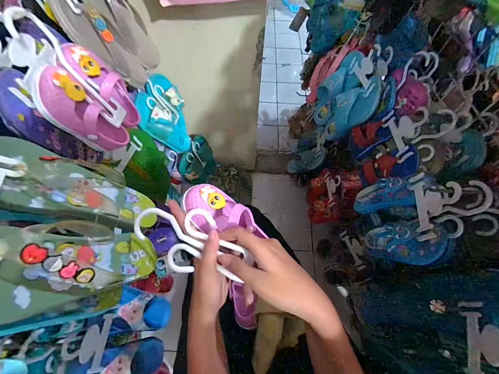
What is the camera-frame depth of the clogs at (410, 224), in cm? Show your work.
Edges: (354, 209), (444, 209)
Actual span across the view: about 16.4 cm
Span in the image = 444 - 354 = 90 px
Focal length: about 230 px
Depth = focal length * actual span / span in the image = 230 * 16.4 / 90 = 41.9 cm
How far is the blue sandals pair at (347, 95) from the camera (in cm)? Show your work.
Edges: (374, 63), (317, 125)
Actual span across the view: about 21.9 cm
Span in the image = sqrt((374 - 317)^2 + (125 - 63)^2) = 84 px
Depth = focal length * actual span / span in the image = 230 * 21.9 / 84 = 60.0 cm
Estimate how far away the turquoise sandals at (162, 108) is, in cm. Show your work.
Edges: (162, 74), (176, 152)
Actual span across the view: about 23.6 cm
Span in the image = sqrt((176 - 162)^2 + (152 - 74)^2) = 79 px
Depth = focal length * actual span / span in the image = 230 * 23.6 / 79 = 68.7 cm
